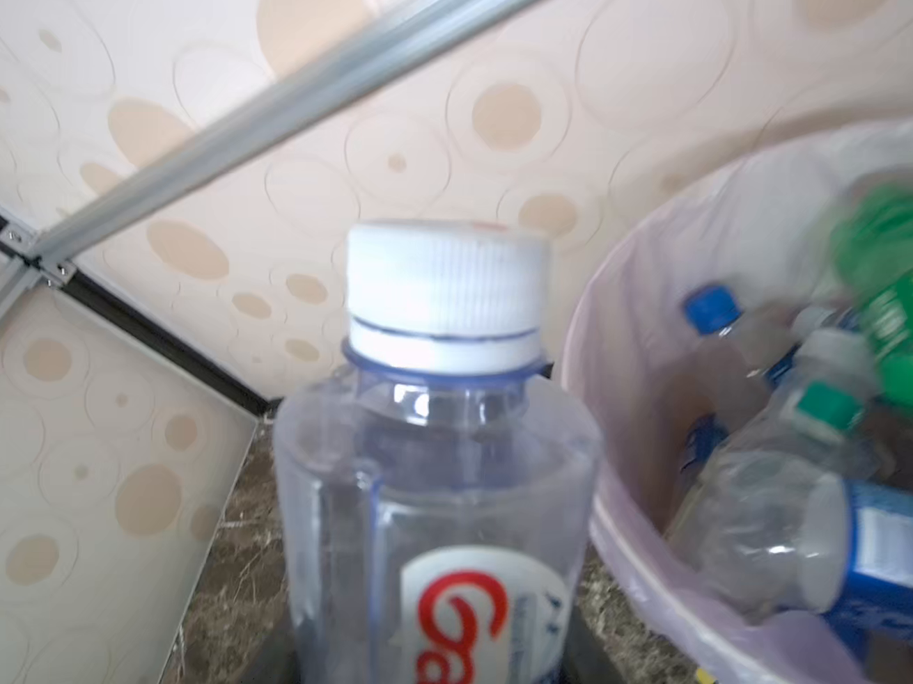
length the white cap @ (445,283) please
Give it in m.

0.03

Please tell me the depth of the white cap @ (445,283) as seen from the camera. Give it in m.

0.06

